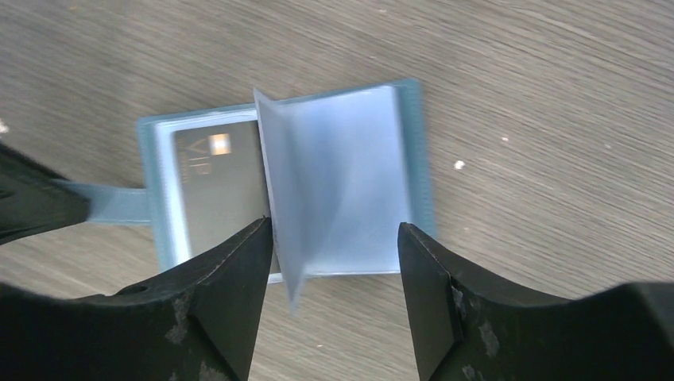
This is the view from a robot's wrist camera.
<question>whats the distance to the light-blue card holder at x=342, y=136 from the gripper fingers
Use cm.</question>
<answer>~6.4 cm</answer>
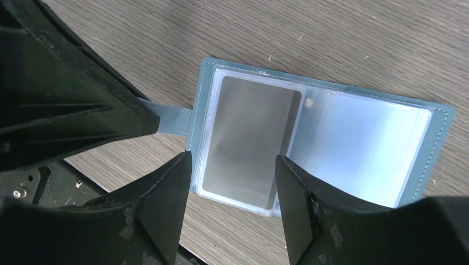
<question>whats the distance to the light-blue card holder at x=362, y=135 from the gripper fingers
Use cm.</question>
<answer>~8.7 cm</answer>
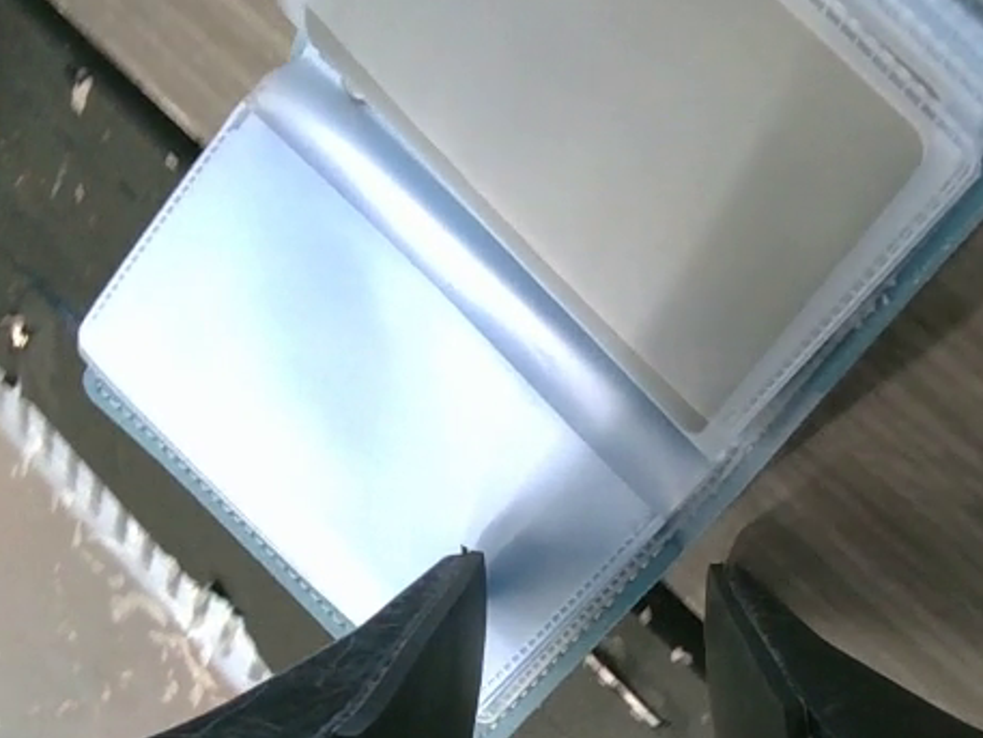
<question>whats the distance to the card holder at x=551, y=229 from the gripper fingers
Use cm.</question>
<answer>~5.6 cm</answer>
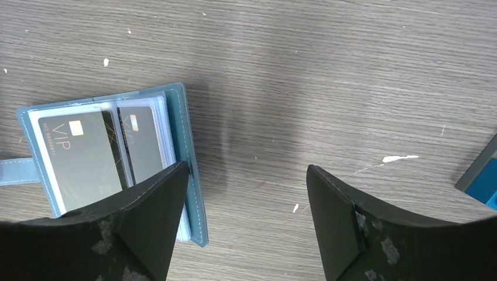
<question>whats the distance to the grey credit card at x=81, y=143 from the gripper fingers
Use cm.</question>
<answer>~10.9 cm</answer>
